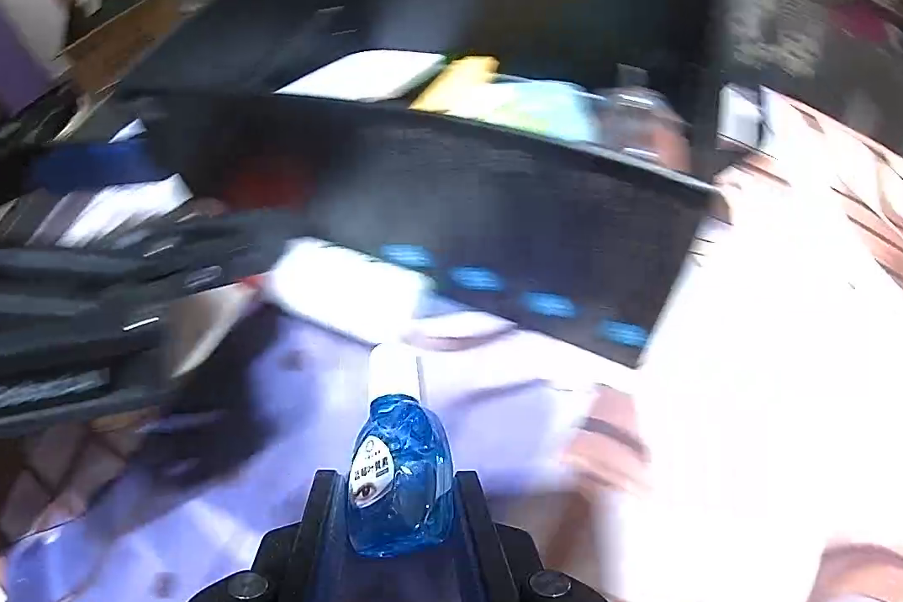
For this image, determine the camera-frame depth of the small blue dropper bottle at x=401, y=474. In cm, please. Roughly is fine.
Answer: 12
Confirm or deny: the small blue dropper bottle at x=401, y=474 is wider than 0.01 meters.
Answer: yep
